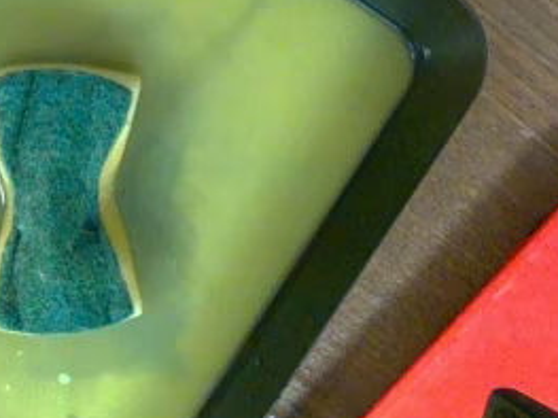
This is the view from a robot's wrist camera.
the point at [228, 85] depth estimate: 26.0 centimetres.
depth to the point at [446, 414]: 30.3 centimetres.
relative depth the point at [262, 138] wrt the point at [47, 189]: 4.4 centimetres.
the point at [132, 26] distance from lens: 24.8 centimetres.
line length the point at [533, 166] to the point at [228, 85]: 12.9 centimetres.
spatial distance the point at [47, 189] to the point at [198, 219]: 6.3 centimetres.
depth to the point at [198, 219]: 26.4 centimetres.
